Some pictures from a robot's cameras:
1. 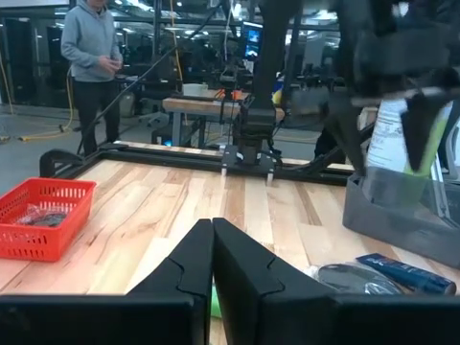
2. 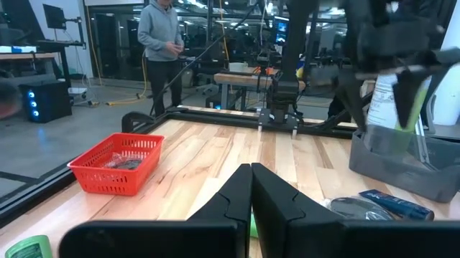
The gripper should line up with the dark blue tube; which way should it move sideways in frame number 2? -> Right
